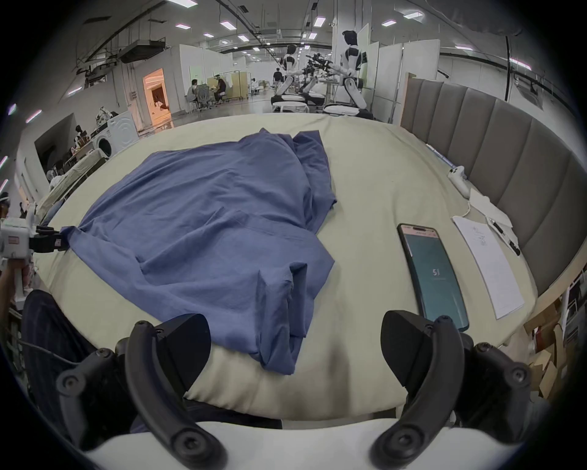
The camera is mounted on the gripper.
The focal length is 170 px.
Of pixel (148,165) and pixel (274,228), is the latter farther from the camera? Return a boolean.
False
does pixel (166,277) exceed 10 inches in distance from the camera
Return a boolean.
False
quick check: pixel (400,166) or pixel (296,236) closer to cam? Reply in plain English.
The closer one is pixel (296,236).
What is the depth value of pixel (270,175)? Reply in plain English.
The depth is 11.4 inches.
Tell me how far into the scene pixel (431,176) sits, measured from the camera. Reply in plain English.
It's 14.0 inches away.
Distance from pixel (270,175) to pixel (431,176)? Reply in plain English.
About 16.5 inches, straight-line.
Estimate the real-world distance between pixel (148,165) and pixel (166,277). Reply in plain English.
roughly 17.8 inches
